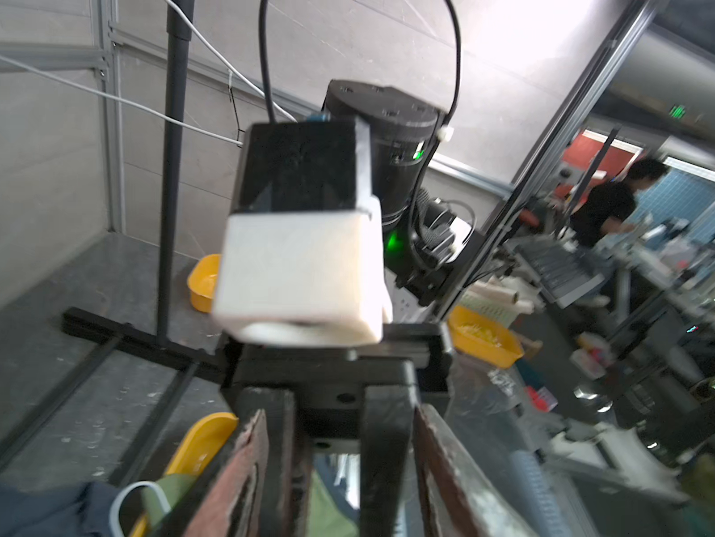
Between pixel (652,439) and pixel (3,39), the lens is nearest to pixel (3,39).
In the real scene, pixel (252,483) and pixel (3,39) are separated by 78.5 cm, point to point.
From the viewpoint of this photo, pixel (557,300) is 74.6 cm away.
